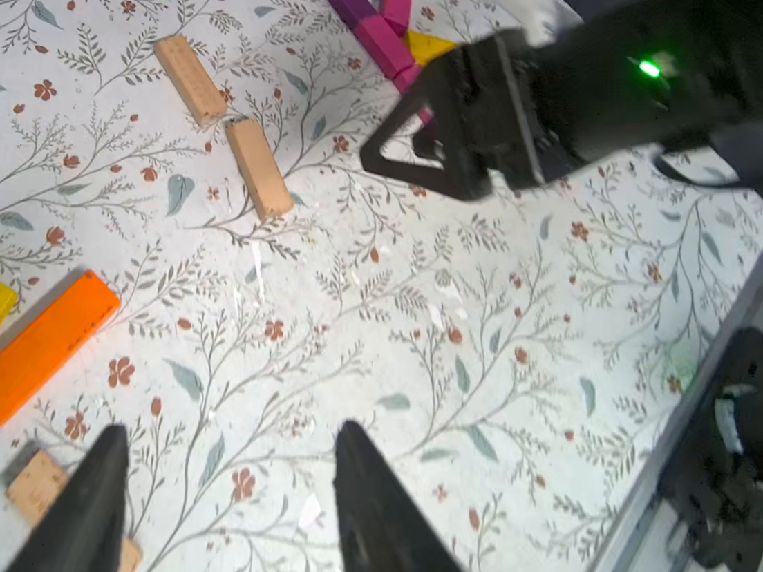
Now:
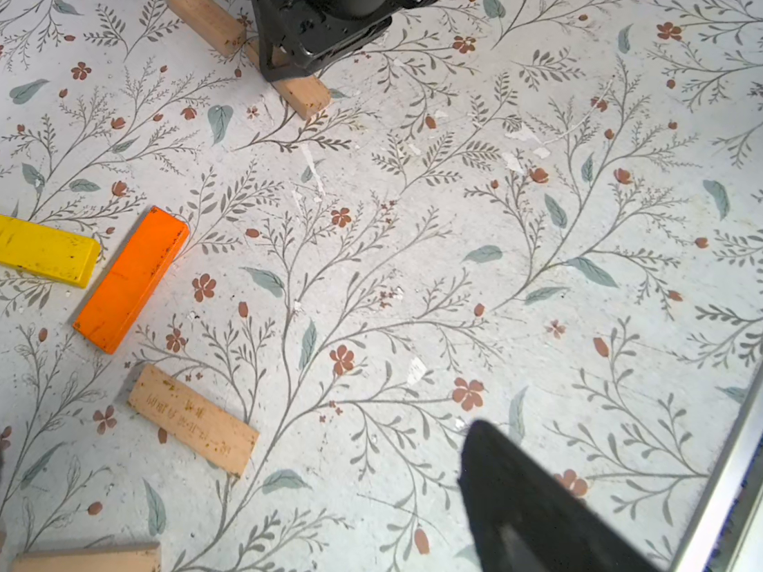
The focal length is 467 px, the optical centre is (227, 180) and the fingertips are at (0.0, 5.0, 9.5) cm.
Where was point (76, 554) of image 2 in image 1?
out of view
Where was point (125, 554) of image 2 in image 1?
out of view
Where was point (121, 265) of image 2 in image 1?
[37, 329]
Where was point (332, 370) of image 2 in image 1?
[230, 494]
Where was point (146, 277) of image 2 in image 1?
[62, 348]
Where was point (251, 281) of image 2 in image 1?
[171, 377]
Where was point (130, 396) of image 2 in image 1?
[11, 484]
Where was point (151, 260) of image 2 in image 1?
[72, 331]
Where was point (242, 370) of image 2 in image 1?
[140, 476]
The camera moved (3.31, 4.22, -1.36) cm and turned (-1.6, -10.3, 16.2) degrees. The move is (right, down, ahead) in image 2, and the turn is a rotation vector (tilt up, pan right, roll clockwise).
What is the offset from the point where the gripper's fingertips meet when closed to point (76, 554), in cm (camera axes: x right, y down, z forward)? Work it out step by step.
In image 1: out of view, so can't triangulate
Estimated depth ~ 23.9 cm
Right of the camera ~ -7.7 cm
Down from the camera ~ 18.0 cm
Offset = (right, down, depth) - fingertips = (-7.7, 18.0, 23.9) - (0.0, 5.0, 9.5) = (-7.7, 13.0, 14.4) cm
Would closing now pinch that exact spot? no
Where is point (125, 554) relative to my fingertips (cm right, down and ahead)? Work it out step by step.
In image 1: out of view, so can't triangulate
Estimated depth ~ 23.6 cm
Right of the camera ~ -5.2 cm
Down from the camera ~ 17.7 cm
Offset = (right, down, depth) - fingertips = (-5.2, 17.7, 23.6) - (0.0, 5.0, 9.5) = (-5.2, 12.7, 14.1) cm
Would closing now pinch that exact spot? no
